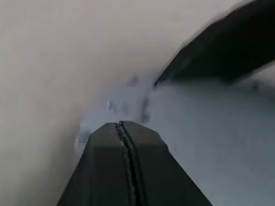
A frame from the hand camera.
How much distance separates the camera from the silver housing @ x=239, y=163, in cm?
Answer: It's roughly 11.7 cm from the lens.
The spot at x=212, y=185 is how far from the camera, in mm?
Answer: Approximately 108 mm.
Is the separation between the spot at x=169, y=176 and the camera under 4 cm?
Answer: no
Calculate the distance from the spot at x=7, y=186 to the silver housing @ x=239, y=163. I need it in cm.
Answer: They're about 8.5 cm apart.
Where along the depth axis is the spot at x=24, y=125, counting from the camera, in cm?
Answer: Close to 15.5 cm.
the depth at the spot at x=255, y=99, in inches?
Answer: The depth is 5.7 in.
